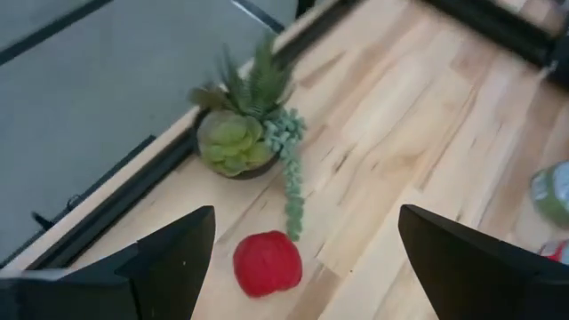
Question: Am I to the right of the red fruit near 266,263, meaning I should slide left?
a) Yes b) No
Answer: a

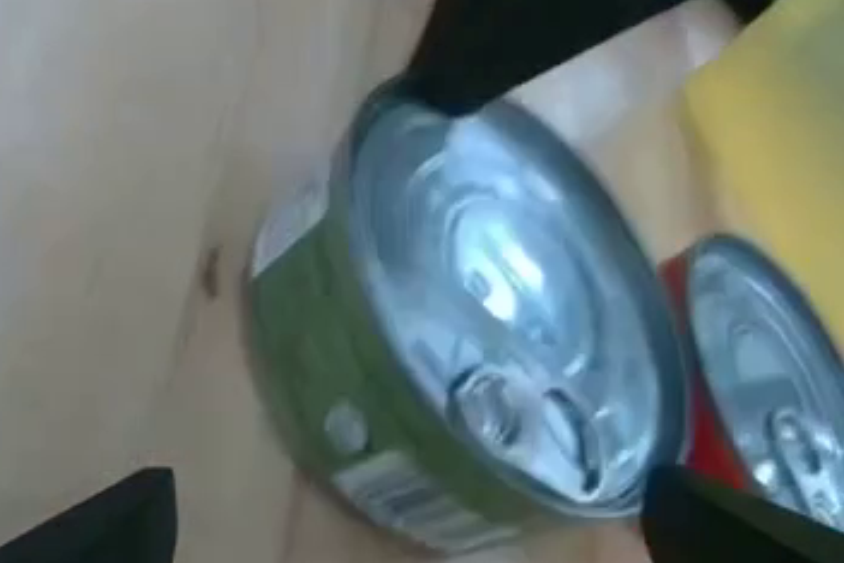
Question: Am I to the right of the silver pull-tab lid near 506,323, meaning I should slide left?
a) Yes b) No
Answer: b

